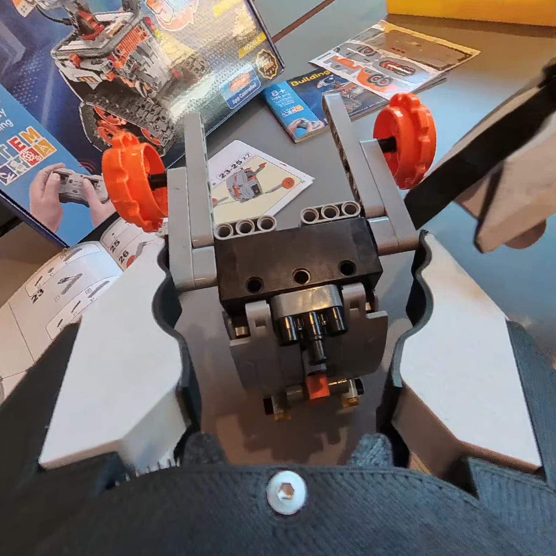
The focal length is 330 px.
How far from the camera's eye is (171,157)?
1.131ft

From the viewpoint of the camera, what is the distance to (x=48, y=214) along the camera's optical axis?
298mm

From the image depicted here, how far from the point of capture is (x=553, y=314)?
19.8cm

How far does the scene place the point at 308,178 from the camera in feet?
1.03

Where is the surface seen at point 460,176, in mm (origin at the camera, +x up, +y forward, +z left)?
(45, 139, -80)

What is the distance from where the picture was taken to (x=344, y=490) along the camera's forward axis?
0.05 m

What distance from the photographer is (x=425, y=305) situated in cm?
9.0

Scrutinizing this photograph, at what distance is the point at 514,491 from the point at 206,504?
0.05 meters

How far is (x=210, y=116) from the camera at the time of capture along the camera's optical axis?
357 mm

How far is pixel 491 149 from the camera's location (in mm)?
140

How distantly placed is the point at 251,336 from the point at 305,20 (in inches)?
23.41

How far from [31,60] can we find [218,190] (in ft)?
0.57

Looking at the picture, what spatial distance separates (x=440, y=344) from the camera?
78mm

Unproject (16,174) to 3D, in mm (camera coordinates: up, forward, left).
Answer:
(86, 280, 212)

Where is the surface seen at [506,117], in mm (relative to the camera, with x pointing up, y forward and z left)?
(71, 137, -101)
